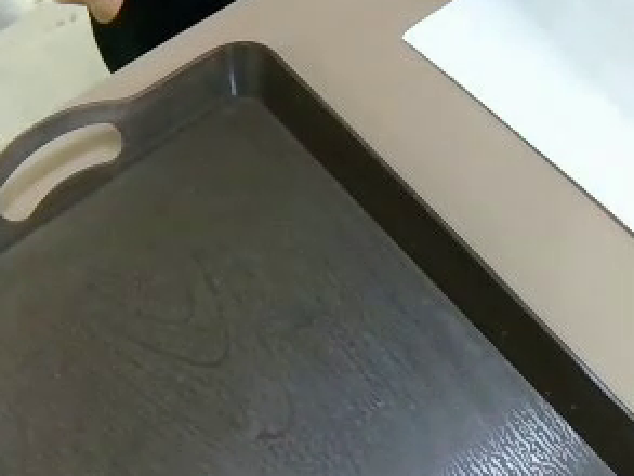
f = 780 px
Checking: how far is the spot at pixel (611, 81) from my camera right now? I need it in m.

It's about 0.487m away.

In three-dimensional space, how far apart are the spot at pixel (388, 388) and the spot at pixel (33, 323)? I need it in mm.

The distance is about 197mm.

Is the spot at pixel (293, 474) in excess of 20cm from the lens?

Yes.

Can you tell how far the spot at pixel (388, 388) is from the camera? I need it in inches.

15.5in, roughly.

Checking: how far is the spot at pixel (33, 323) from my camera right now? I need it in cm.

41.4cm.

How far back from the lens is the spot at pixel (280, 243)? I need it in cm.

About 43.2cm.

